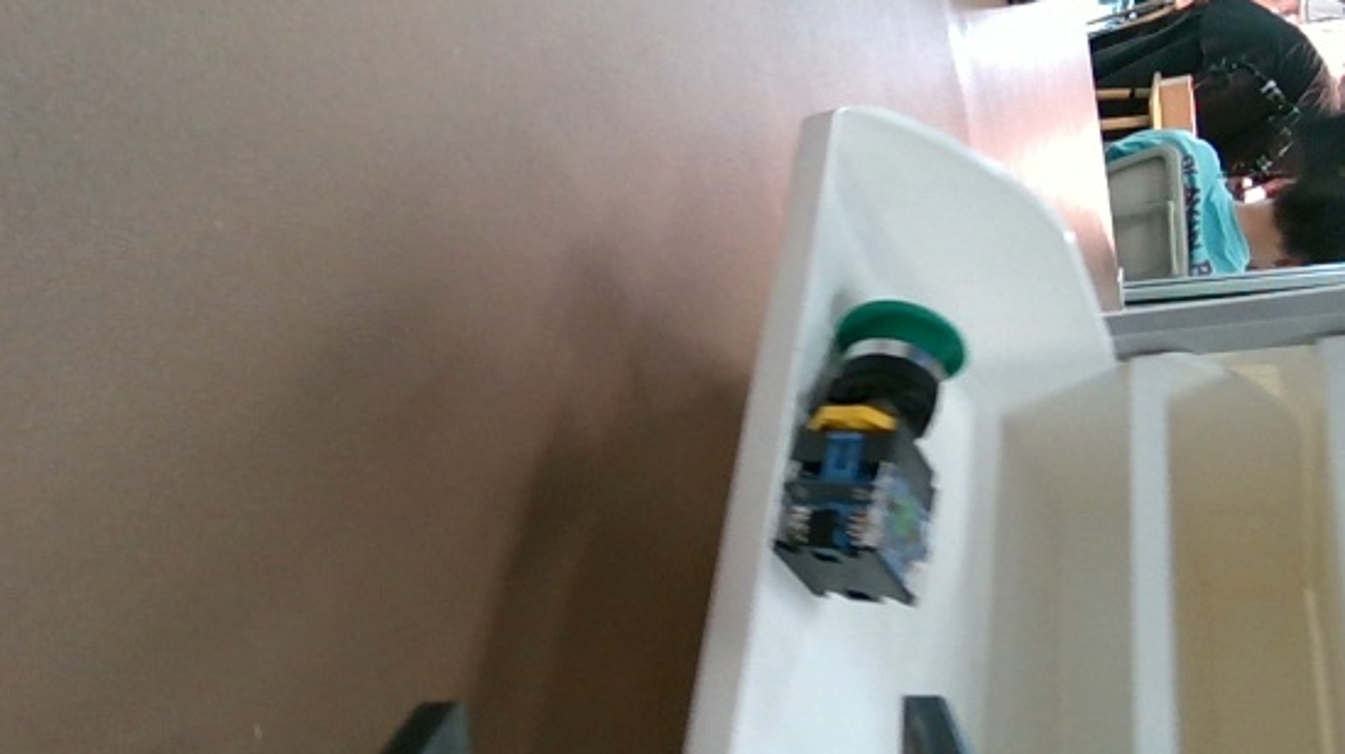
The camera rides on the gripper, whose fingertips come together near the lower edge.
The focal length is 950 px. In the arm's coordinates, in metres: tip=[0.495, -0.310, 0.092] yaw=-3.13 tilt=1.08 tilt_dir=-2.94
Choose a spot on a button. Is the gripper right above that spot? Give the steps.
Button: pixel (868, 459)
Going straight down, the gripper lands at: (316, 680)
Gap right in the picture ≈ 0.076 m
Gap up in the picture ≈ 0.047 m
Picture right, in the arm's axes = (cos(yaw), sin(yaw)) = (cos(-3.13), sin(-3.13)) = (-1.000, -0.012)
Picture up, in the arm's axes = (-sin(yaw), cos(yaw)) = (0.012, -1.000)
Move = gap right × picture right + gap up × picture up = 0.076 × (-1.000, -0.012) + 0.047 × (0.012, -1.000) = (-0.075, -0.048) m
Goal = tip + move = (0.495, -0.310) + (-0.075, -0.048) = (0.420, -0.358) m
Distance to move = √((-0.075)² + (-0.048)²) = 0.089 m
Lined up (within 0.02 m)? 0.089 ≥ 0.02, so no
